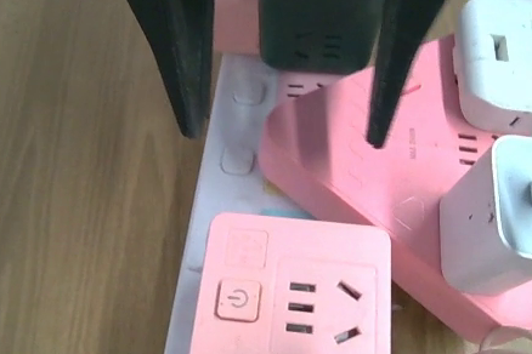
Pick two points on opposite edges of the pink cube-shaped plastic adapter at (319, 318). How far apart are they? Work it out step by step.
Real size ≈ 5.8 cm
Edges: (197, 306), (390, 325)
Size in pixels = √((390 − 197)² + (325 − 306)²) = 194 px
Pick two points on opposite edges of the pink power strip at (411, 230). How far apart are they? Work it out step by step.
Real size ≈ 11.6 cm
Edges: (347, 77), (452, 329)
Size in pixels = √((452 − 347)² + (329 − 77)²) = 273 px
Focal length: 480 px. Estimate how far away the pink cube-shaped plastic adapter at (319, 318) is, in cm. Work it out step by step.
Depth = focal length × real size ÷ size in pixels = 480 × 5.8 ÷ 194 = 14.4 cm
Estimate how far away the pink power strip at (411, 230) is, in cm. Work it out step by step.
Depth = focal length × real size ÷ size in pixels = 480 × 11.6 ÷ 273 = 20.4 cm
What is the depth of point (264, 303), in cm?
14.4
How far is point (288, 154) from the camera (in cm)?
19.8
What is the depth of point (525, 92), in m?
0.191
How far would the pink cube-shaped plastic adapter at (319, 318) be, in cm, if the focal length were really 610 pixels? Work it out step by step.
Depth = focal length × real size ÷ size in pixels = 610 × 5.8 ÷ 194 = 18.2 cm
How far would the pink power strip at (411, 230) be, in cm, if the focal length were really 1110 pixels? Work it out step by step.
Depth = focal length × real size ÷ size in pixels = 1110 × 11.6 ÷ 273 = 47.2 cm
